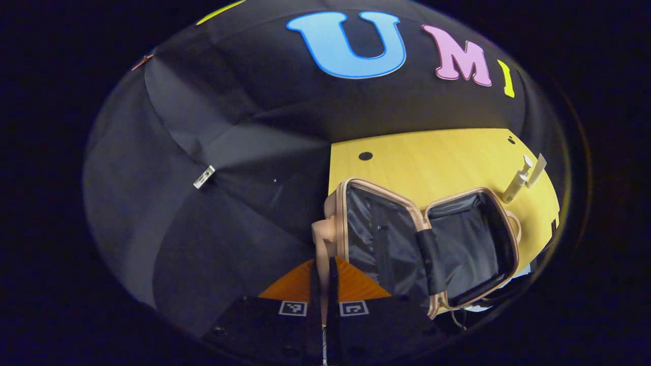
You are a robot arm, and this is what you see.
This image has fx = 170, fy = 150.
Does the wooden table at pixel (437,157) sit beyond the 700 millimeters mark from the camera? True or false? false
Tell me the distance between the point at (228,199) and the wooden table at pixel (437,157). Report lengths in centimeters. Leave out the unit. 73.8
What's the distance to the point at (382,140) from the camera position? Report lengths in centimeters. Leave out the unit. 62.7
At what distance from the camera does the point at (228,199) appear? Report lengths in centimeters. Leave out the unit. 45.4
